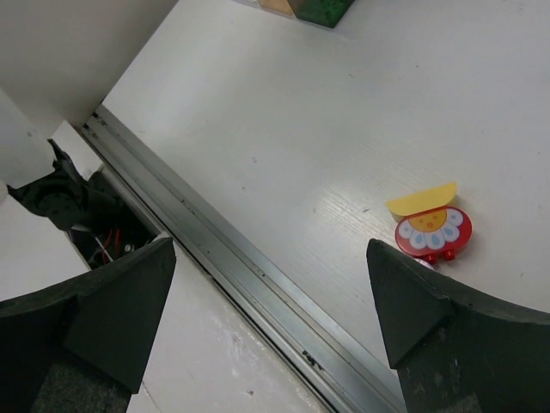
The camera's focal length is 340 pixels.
Give a pixel on a metal rail, and its distance along the optical axis in cm.
=> 258,284, 39.1 cm
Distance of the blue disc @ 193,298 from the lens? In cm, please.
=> I can't answer that: there isn't a blue disc in the photo.
The red flower disc @ 433,231 from pixel 308,142, distance? In cm, please.
=> It's about 18.7 cm.
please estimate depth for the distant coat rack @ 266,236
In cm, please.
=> I'd need a view that shows the distant coat rack, and this one doesn't.
Can you tell how far pixel 88,314 is from the camera? In cm, please.
=> I'd say 8.5 cm.
Say the depth of pixel 330,45. In cm, please.
=> Around 44.9 cm.
